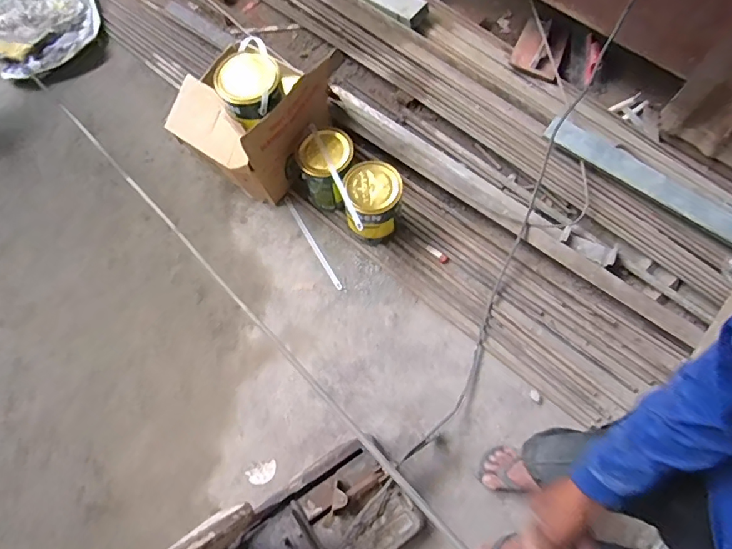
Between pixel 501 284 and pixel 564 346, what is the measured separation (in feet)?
0.817

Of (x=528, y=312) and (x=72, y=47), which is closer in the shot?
(x=528, y=312)

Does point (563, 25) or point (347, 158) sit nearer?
point (347, 158)

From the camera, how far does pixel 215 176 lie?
5.320 feet

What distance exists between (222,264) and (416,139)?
29.02 inches

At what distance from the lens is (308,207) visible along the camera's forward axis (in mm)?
1579

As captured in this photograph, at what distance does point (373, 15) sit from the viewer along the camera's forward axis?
179.4cm

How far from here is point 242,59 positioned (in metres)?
1.245

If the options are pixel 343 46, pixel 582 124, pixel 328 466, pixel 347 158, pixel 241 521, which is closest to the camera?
pixel 241 521

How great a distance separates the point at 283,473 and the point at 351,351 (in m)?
0.375

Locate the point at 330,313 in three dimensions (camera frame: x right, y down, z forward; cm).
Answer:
(-10.8, 11.7, 147.1)

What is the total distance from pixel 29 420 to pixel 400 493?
3.383ft

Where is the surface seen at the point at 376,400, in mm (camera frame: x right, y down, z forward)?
(29, 354, 1379)

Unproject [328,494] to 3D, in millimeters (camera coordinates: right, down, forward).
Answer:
(-94, 544, 1215)

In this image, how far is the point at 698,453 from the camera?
46.9 cm

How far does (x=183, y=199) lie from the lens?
161.2 centimetres

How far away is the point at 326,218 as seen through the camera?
1566mm

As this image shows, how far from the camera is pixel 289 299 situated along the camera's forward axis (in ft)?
4.874

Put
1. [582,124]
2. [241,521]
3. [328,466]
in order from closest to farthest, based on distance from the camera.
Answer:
[241,521] < [328,466] < [582,124]

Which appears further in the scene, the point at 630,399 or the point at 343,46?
the point at 343,46

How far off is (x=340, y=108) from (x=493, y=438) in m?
1.123

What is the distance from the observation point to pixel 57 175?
64.96 inches

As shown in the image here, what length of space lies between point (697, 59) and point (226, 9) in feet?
5.380
